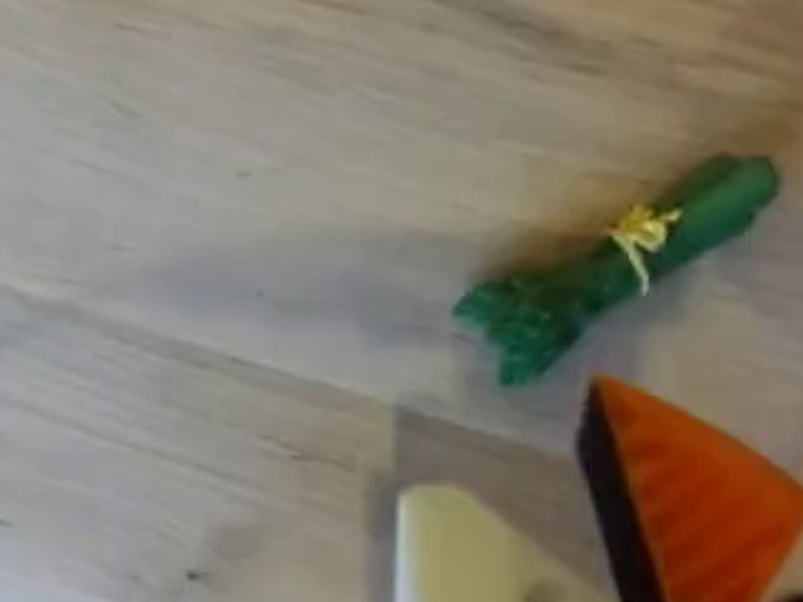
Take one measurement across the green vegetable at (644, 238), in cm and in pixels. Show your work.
Actual size: about 11.0 cm
Edge pixels: (490, 342), (767, 157)
Size in pixels = sqrt((767 - 490)^2 + (342 - 157)^2) = 333 px
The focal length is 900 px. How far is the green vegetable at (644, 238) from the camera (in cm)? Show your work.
Depth = focal length * actual size / size in pixels = 900 * 11.0 / 333 = 29.7 cm
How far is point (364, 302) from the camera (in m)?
0.312
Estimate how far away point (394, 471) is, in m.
0.308
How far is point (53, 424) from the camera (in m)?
0.314
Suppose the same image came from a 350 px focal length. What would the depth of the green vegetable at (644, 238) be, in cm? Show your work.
Depth = focal length * actual size / size in pixels = 350 * 11.0 / 333 = 11.6 cm
